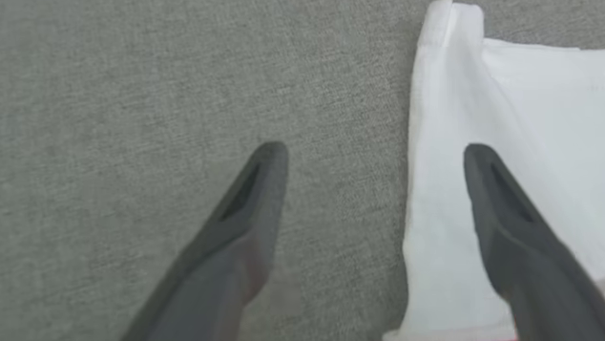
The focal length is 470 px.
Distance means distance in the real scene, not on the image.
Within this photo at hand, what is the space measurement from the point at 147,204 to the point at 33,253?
0.126 feet

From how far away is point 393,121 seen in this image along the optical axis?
0.175 meters

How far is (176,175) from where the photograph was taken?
0.581ft

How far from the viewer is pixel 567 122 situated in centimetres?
16.6

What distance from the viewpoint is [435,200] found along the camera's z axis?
0.160 meters

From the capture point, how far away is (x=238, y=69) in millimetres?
189

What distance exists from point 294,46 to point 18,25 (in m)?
0.112

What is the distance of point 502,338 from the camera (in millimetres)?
144

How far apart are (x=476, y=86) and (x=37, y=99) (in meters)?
0.167

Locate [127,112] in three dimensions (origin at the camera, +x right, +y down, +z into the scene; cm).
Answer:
(-6.4, -2.2, 18.7)

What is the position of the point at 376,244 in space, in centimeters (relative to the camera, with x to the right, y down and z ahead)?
(2.6, 2.5, 16.2)

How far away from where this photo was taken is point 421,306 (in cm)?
15.2

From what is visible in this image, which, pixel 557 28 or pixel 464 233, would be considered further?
pixel 557 28

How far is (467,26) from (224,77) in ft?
0.324

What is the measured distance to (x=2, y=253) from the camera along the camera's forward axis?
0.175 m

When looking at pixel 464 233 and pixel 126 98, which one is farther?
pixel 126 98

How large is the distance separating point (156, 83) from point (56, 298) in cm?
8.0

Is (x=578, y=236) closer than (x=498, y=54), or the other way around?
(x=578, y=236)

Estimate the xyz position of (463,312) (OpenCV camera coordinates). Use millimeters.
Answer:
(52, 46, 148)

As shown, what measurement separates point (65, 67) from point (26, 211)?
5.7cm

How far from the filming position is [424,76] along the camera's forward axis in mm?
174
